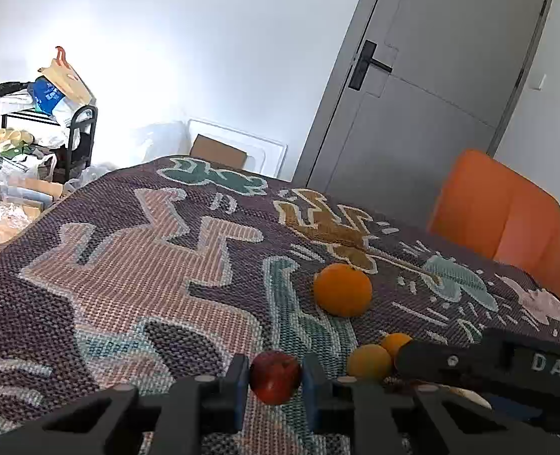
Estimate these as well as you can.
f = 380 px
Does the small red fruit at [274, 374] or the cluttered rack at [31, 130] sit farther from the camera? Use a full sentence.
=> Between the small red fruit at [274, 374] and the cluttered rack at [31, 130], the more distant from the lens is the cluttered rack.
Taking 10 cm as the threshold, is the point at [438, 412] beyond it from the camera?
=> no
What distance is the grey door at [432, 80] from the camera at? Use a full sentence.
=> The distance from the camera to the grey door at [432, 80] is 151.9 cm.
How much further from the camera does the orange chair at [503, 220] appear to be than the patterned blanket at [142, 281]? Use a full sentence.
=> The distance from the camera to the orange chair at [503, 220] exceeds that to the patterned blanket at [142, 281] by 56.3 cm.
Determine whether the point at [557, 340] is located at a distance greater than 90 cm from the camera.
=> no
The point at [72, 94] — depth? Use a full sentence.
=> The photo places the point at [72, 94] at a depth of 141.7 cm.
